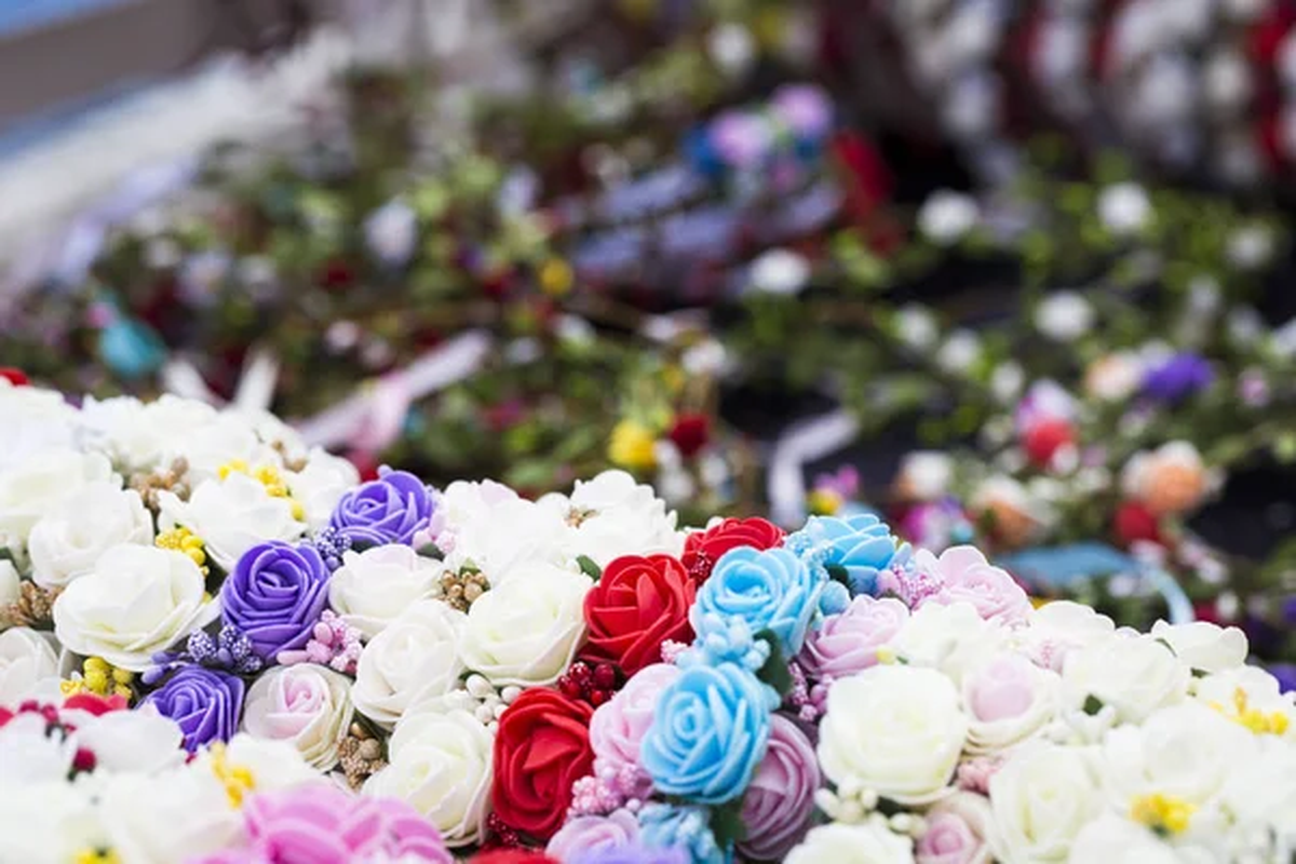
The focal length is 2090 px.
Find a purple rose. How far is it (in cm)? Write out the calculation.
Pixel: (277, 595)
Endpoints: (253, 649), (303, 545)
Size in the image = √((303 - 253)² + (649 - 545)²) = 115 px
Physical size ≈ 3.1 cm
Depth = focal length × physical size / size in the image = 2090 × 3.1 / 115 = 56.3 cm
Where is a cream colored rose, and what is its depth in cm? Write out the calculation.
Pixel: (132, 605)
Endpoints: (55, 629), (201, 586)
Size in the image = √((201 - 55)² + (629 - 586)²) = 152 px
Physical size ≈ 4.1 cm
Depth = focal length × physical size / size in the image = 2090 × 4.1 / 152 = 56.4 cm
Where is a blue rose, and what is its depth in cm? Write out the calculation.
Pixel: (709, 733)
Endpoints: (672, 793), (746, 670)
Size in the image = √((746 - 672)² + (793 - 670)²) = 144 px
Physical size ≈ 3.4 cm
Depth = focal length × physical size / size in the image = 2090 × 3.4 / 144 = 49.3 cm
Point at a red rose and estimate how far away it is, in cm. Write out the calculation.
Pixel: (541, 761)
Endpoints: (525, 832), (554, 692)
Size in the image = √((554 - 525)² + (832 - 692)²) = 143 px
Physical size ≈ 3.6 cm
Depth = focal length × physical size / size in the image = 2090 × 3.6 / 143 = 52.6 cm
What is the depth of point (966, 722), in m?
0.50
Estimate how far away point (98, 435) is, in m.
0.66
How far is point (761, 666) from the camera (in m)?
0.51
